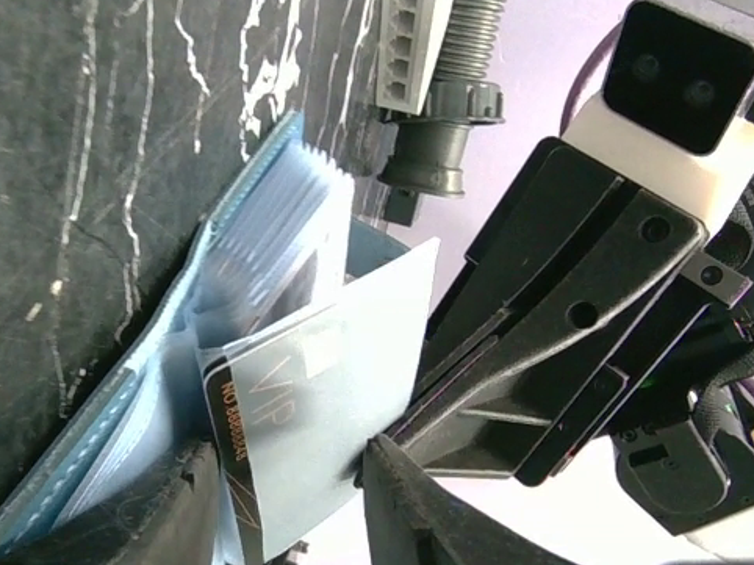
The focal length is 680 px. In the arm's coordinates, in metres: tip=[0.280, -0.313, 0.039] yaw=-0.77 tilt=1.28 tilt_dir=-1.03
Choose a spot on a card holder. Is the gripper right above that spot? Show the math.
Card holder: at (118, 437)
Spot straight below the gripper: (288, 445)
Offset right in the image ~ -0.019 m
Offset up in the image ~ 0.037 m
Image right, in the arm's axes = (cos(yaw), sin(yaw)) = (cos(-0.77), sin(-0.77)) = (0.718, -0.696)
Image up, in the arm's axes = (-sin(yaw), cos(yaw)) = (0.696, 0.718)
Move = offset right * image right + offset up * image up = -0.019 * (0.718, -0.696) + 0.037 * (0.696, 0.718) = (0.012, 0.040) m
Target = tip + move = (0.280, -0.313) + (0.012, 0.040) = (0.292, -0.273) m
Distance to move = sqrt(0.012**2 + 0.040**2) = 0.042 m
Lined up (within 0.02 m)? 0.042 >= 0.02, so no
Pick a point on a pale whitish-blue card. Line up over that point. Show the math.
Pale whitish-blue card: at (337, 382)
Spot straight below the gripper: (288, 445)
Offset right in the image ~ 0.015 m
Offset up in the image ~ 0.006 m
Image right, in the arm's axes = (cos(yaw), sin(yaw)) = (cos(-0.77), sin(-0.77)) = (0.718, -0.696)
Image up, in the arm's axes = (-sin(yaw), cos(yaw)) = (0.696, 0.718)
Move = offset right * image right + offset up * image up = 0.015 * (0.718, -0.696) + 0.006 * (0.696, 0.718) = (0.015, -0.006) m
Target = tip + move = (0.280, -0.313) + (0.015, -0.006) = (0.295, -0.319) m
Distance to move = sqrt(0.015**2 + (-0.006)**2) = 0.016 m
Lined up to begin with (within 0.02 m)? 0.016 < 0.02, so yes
